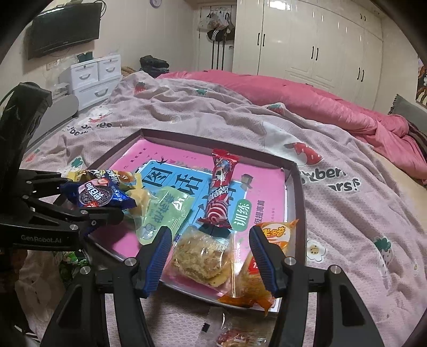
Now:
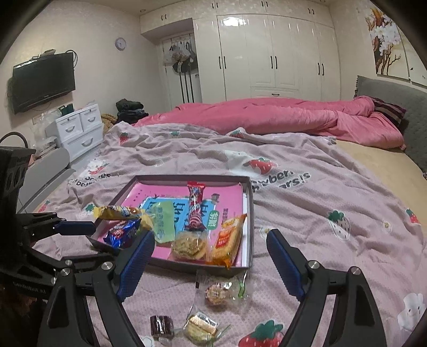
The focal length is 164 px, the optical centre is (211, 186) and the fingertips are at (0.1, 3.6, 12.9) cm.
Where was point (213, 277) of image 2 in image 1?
[234, 318]
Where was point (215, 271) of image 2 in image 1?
[240, 313]
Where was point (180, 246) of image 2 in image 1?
[189, 259]
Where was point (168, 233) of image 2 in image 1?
[168, 223]
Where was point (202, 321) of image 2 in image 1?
out of view
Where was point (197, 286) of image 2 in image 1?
[205, 328]
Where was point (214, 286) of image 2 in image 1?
[235, 339]
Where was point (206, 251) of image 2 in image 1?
[231, 275]
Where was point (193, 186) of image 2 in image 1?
[222, 157]
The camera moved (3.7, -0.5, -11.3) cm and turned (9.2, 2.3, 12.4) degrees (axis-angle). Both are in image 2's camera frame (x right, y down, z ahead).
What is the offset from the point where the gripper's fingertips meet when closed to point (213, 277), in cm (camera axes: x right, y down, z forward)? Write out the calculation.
Same point in image 1: (234, 318)
Lens distortion: too large to triangulate
Depth by eye ≈ 19.8 cm
Right of the camera ≈ 0.3 cm
Down from the camera ≈ 12.2 cm
From the fingertips = (right, down, depth) − fingertips = (0.3, 12.2, 19.8) − (0.1, 3.6, 12.9) = (0.2, 8.6, 6.9) cm
Is that point where the fingertips would close? no
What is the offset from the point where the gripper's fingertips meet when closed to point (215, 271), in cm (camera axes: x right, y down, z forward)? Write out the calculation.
Same point in image 1: (240, 313)
Lens distortion: too large to triangulate
Depth by eye ≈ 19.8 cm
Right of the camera ≈ 0.5 cm
Down from the camera ≈ 11.3 cm
From the fingertips = (right, down, depth) − fingertips = (0.5, 11.3, 19.8) − (0.1, 3.6, 12.9) = (0.4, 7.7, 6.9) cm
Is that point where the fingertips would close? no
